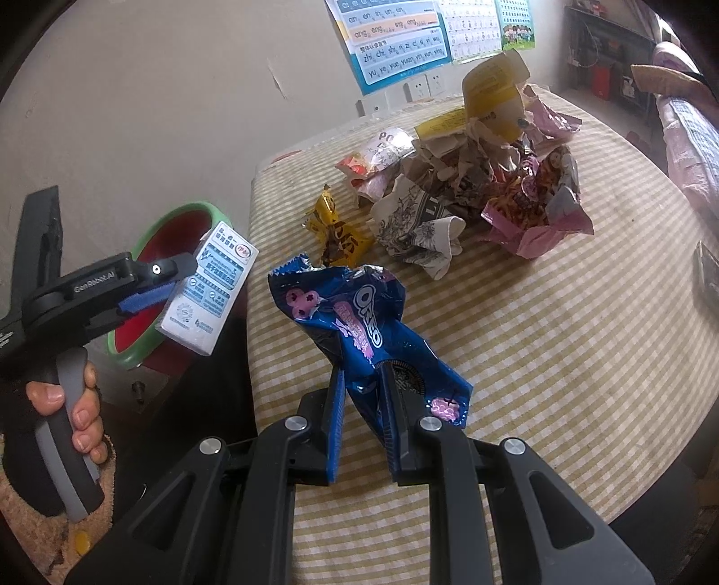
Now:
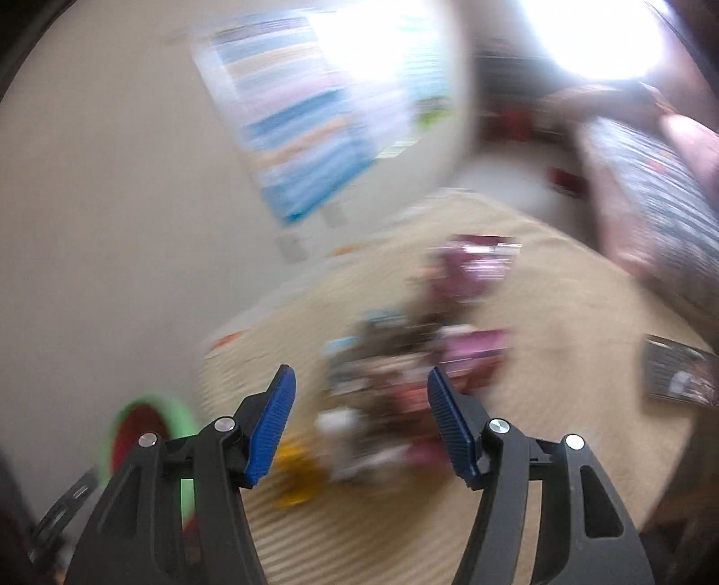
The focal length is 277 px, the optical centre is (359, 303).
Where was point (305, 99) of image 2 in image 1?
out of view
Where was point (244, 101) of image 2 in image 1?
out of view
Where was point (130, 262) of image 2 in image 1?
[203, 95]
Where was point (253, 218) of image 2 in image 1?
[332, 77]
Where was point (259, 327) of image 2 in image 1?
[329, 144]
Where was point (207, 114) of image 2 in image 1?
out of view
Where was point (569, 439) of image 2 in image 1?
on the gripper
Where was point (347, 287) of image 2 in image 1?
[423, 121]
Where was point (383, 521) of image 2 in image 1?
[436, 306]
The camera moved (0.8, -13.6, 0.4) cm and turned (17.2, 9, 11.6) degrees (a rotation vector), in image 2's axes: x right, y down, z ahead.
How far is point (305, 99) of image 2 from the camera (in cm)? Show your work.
In image 1: out of view, so can't triangulate
Depth by eye ≈ 55.4 cm
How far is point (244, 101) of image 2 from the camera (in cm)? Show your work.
In image 1: out of view, so can't triangulate
Depth by eye ≈ 44.5 cm
